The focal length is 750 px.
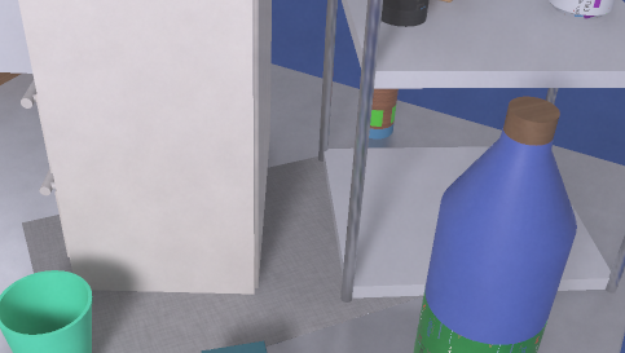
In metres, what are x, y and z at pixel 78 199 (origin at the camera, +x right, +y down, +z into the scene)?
(-0.208, 0.021, 0.673)

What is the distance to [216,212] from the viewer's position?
0.683 metres

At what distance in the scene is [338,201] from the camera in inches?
33.26

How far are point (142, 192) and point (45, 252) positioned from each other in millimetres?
179

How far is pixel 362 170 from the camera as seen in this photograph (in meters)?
0.646

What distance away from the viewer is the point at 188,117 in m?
0.623

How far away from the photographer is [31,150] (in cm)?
92.7

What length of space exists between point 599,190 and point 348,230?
15.25 inches

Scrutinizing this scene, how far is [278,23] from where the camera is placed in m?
2.886

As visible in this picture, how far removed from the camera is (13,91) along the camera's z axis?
103.9cm

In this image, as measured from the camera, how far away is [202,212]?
2.240ft

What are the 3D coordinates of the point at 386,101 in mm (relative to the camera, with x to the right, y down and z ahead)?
(93, -95, 950)

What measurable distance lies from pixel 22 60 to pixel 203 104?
0.153 m
